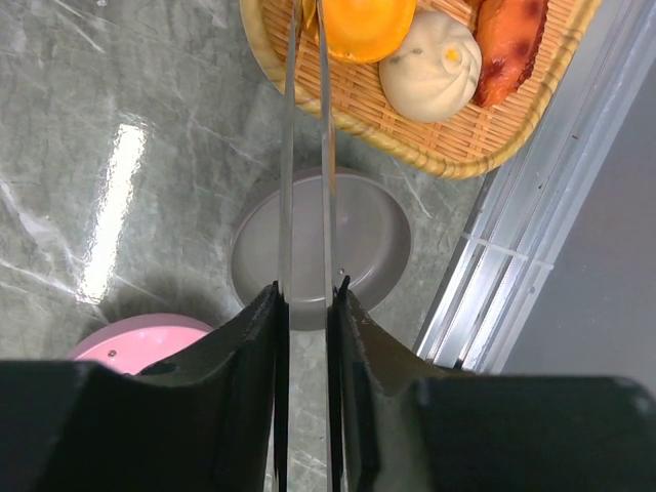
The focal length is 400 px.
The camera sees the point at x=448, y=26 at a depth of 210 mm.
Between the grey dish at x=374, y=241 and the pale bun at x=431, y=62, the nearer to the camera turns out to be the pale bun.
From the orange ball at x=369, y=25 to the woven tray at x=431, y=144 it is 80 mm.
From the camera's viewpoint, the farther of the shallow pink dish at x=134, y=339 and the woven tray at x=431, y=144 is the woven tray.
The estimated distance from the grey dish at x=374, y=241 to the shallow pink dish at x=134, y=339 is 156 mm.
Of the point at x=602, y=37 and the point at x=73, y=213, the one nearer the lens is the point at x=73, y=213.
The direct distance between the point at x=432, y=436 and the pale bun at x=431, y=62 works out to 214 mm.
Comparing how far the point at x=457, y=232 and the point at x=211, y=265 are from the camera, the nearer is the point at x=211, y=265.
